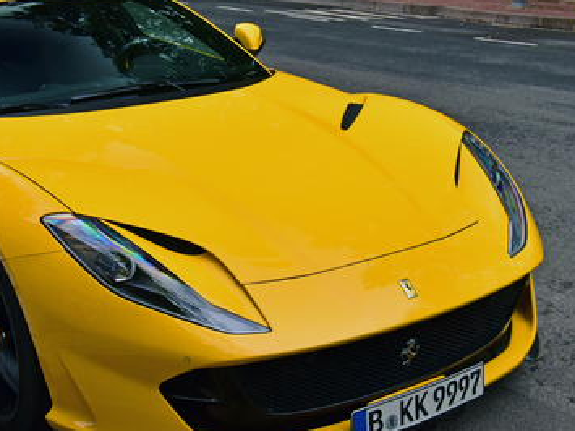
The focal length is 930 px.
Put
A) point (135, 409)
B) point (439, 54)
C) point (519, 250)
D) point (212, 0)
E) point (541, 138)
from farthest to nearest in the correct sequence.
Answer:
point (212, 0) → point (439, 54) → point (541, 138) → point (519, 250) → point (135, 409)

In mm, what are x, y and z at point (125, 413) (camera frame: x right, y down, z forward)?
(-455, 556, 2606)

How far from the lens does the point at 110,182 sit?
2940 millimetres

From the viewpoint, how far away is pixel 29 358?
2.78 metres

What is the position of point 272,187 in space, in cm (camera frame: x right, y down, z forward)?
(-5, -9, 303)

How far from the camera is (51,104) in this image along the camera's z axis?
3599 mm

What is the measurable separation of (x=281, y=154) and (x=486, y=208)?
73 cm

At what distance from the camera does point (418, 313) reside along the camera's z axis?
268cm

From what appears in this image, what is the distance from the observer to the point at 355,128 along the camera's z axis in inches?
143

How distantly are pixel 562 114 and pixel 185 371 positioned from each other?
6405mm

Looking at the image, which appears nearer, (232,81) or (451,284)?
(451,284)

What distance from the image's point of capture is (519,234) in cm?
317

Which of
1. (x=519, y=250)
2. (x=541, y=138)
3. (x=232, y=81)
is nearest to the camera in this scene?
(x=519, y=250)

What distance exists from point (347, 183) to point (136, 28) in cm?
156

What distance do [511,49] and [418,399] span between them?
10.5 metres

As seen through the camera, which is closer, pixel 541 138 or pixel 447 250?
pixel 447 250

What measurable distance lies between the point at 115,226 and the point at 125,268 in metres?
0.16

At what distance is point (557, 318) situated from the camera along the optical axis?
4019mm

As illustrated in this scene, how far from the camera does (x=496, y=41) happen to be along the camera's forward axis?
44.2 feet

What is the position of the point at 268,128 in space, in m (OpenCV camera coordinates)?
(-0.07, -0.33, 3.50)

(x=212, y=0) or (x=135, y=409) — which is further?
(x=212, y=0)

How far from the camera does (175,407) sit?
2.58 meters

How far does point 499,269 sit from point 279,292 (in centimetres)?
77
